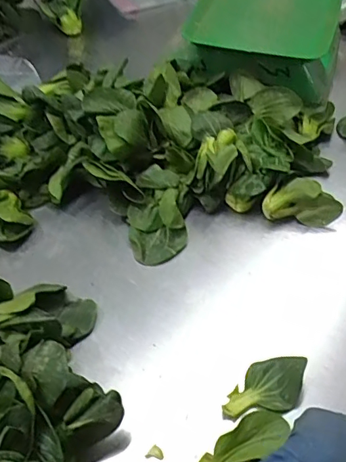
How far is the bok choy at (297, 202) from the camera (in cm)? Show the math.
Edges: (264, 197), (343, 209)
Physical size ≈ 10.3 cm
Size in the image = √((343 − 264)² + (209 − 197)²) = 80 px
Focal length ≈ 490 px
Depth = focal length × physical size / size in the image = 490 × 10.3 / 80 = 63.1 cm
